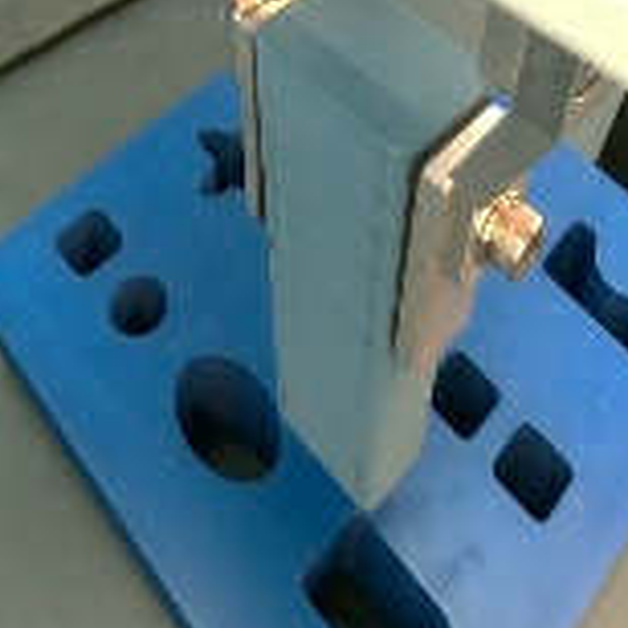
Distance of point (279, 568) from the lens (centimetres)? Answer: About 20.1 cm
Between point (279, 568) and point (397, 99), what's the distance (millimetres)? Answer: About 121 mm
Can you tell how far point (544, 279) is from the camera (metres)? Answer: About 0.262 m
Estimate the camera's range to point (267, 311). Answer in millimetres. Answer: About 247 mm
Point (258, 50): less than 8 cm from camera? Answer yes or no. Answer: No
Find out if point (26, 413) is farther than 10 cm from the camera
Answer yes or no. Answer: Yes
